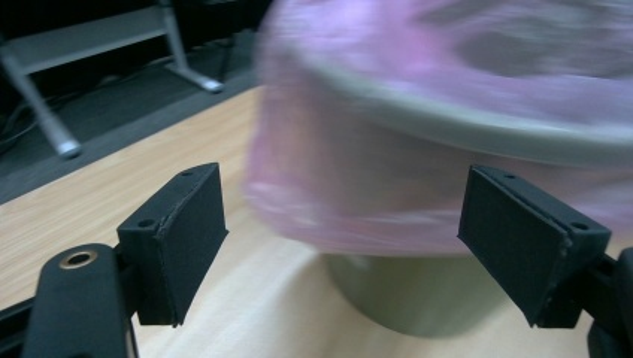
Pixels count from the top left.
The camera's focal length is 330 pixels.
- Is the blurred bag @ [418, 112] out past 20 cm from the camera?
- No
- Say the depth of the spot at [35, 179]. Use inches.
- 51.0 in
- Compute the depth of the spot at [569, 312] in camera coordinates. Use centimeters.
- 7.1 cm
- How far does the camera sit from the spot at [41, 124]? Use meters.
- 1.529 m
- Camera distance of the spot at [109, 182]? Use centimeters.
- 36.0 cm
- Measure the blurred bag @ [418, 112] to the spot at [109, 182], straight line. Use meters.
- 0.370 m
